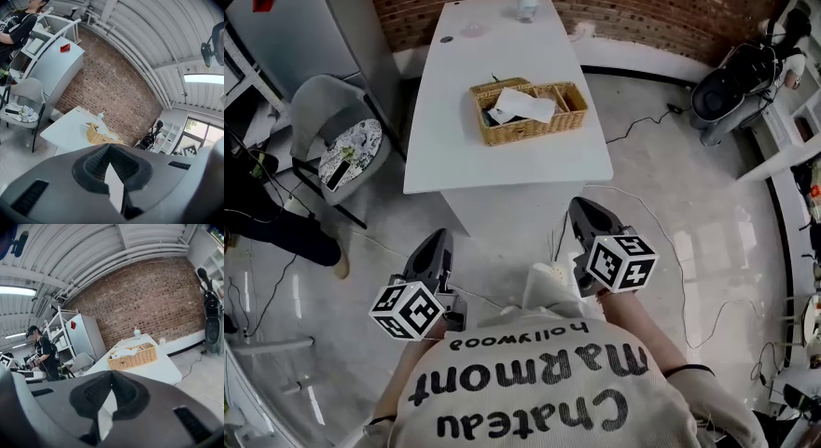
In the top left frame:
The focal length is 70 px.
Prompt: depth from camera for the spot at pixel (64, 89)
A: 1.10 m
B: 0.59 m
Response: A

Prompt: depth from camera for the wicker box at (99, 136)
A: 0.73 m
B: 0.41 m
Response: B

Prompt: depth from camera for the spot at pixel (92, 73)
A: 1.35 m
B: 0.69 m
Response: A

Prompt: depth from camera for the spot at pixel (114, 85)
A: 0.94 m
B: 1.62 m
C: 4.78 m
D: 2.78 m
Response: B

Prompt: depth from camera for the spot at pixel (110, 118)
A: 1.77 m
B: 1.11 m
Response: A

